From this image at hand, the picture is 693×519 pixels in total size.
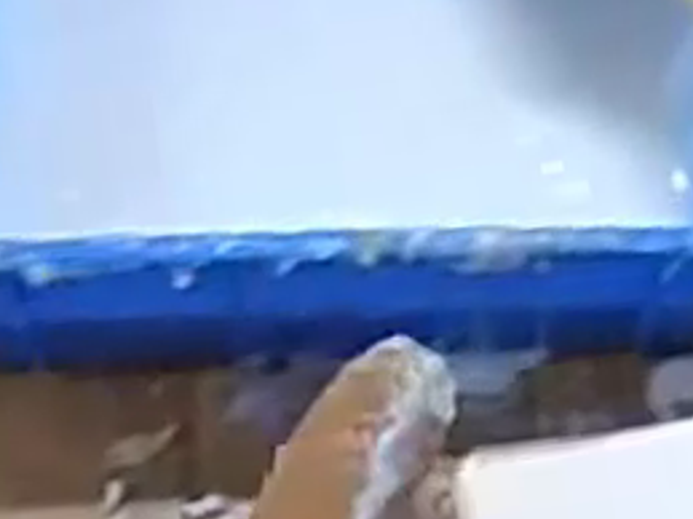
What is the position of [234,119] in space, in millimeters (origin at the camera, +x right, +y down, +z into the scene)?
(-28, -35, 433)

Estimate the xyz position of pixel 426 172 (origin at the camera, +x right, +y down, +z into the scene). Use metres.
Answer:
(0.020, -0.022, 0.435)

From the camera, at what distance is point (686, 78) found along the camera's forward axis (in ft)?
1.400

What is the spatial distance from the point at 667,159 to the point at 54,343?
15.4cm

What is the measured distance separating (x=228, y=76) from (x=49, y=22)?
4.5 cm

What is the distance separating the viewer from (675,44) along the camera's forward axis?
428mm

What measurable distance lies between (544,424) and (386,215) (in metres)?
0.064

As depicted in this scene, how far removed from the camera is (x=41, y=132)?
42.2 centimetres

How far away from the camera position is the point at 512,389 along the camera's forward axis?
0.428 metres

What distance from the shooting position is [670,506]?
0.855 feet

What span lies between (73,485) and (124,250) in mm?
70

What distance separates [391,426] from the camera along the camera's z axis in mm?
267

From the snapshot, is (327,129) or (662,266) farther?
(327,129)

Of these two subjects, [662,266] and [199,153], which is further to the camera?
[199,153]

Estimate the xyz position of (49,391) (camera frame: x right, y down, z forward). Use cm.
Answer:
(-7.1, 3.2, 42.5)

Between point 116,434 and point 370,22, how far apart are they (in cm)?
11.9

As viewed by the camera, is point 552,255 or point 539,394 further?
point 539,394

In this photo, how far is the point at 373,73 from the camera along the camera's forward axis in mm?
438

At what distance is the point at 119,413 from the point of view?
1.382 feet

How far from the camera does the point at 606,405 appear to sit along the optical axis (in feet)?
1.392
